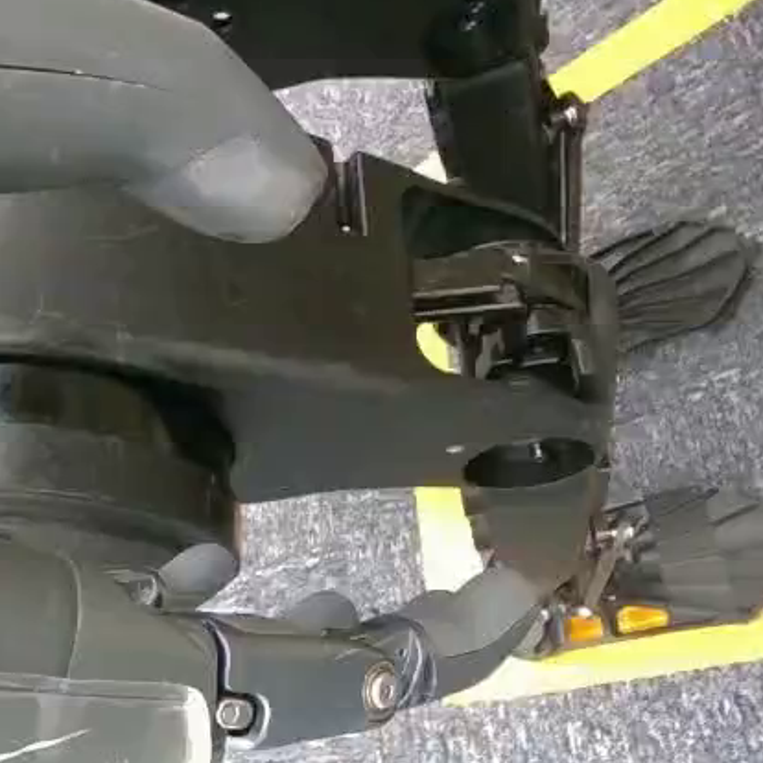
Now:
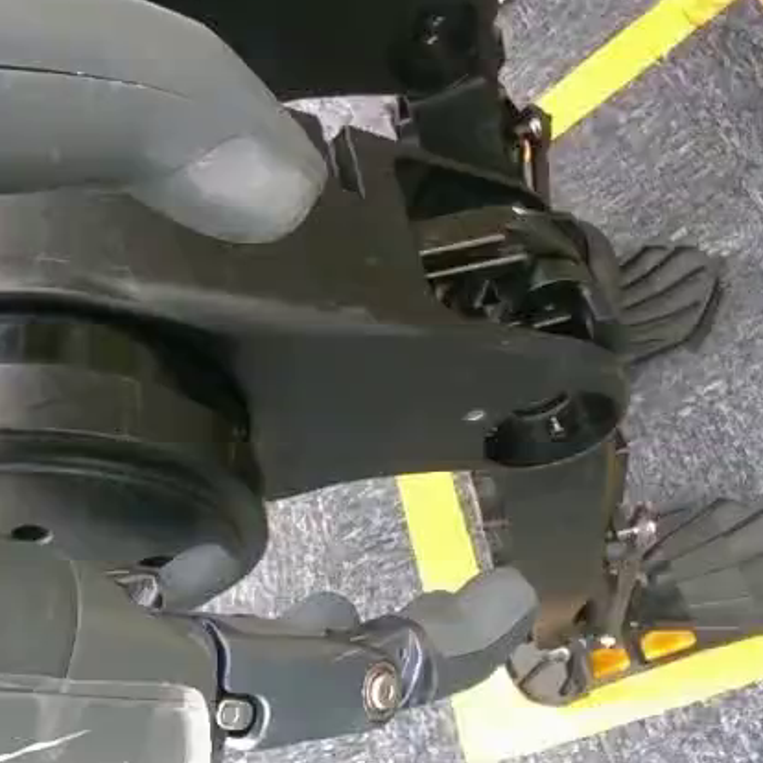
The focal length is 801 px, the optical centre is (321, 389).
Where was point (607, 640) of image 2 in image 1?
[584, 611]
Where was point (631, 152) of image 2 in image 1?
[683, 116]
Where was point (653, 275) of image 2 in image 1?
[683, 253]
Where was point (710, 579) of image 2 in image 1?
[692, 565]
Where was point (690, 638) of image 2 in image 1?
[663, 617]
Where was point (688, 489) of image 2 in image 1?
[685, 473]
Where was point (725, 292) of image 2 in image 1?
[754, 279]
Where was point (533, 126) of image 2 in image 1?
[568, 114]
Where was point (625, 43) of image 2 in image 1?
out of view
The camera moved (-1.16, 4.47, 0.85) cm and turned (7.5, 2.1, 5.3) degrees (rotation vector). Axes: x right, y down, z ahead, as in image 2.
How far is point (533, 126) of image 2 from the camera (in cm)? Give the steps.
Match in image 1: (568, 114)
Lens distortion: small
Without the rotation = (568, 114) rotated by (-7.5, -2.1, -5.3) degrees = (507, 210)
Shift in y = 210 - 126 = 84 px
Pixels from centre = 210 - 389 = -179 px
Depth = (focal length · move down - pixels from centre · move ahead) / shift = (801 · 4.47 - (-179) · 0.85) / 84 = (3580.47 - (-152.15)) / 84 = 3732.62 / 84 = 44.4 cm
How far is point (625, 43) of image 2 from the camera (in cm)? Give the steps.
Match in image 1: out of view, so can't triangulate
Depth by eye ≈ 79.3 cm
